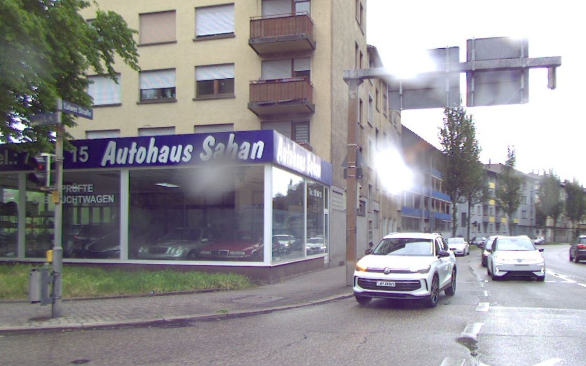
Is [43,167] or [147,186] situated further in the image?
[147,186]

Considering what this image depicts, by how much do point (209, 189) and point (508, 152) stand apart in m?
63.4

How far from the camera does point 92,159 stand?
56.8ft

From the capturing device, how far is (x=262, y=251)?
15486mm

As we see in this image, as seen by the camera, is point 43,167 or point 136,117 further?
point 136,117

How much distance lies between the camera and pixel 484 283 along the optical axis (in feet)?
51.6

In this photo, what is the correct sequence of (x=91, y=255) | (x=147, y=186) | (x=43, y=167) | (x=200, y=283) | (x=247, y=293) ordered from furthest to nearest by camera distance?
(x=147, y=186) → (x=91, y=255) → (x=200, y=283) → (x=247, y=293) → (x=43, y=167)

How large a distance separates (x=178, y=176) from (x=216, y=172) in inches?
95.4

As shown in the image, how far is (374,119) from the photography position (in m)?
37.1

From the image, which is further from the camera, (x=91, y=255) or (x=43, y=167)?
(x=91, y=255)

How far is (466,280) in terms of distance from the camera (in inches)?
652

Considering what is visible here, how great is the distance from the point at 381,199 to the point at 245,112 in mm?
18106

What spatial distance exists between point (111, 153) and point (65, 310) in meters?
8.79

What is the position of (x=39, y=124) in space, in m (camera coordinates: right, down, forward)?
(-6.33, -1.38, 13.48)

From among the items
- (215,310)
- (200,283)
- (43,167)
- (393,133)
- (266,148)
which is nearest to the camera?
(43,167)

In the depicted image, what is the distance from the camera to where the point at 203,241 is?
1683cm

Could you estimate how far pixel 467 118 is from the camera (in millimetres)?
54410

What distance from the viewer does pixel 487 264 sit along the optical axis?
752 inches

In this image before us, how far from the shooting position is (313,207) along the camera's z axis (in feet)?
76.7

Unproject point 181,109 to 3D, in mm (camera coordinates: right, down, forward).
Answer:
(-5328, -3389, 25677)

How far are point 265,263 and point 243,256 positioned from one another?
0.75m

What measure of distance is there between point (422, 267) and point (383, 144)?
30.6 m

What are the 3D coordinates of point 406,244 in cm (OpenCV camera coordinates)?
(258, 134, 1163)
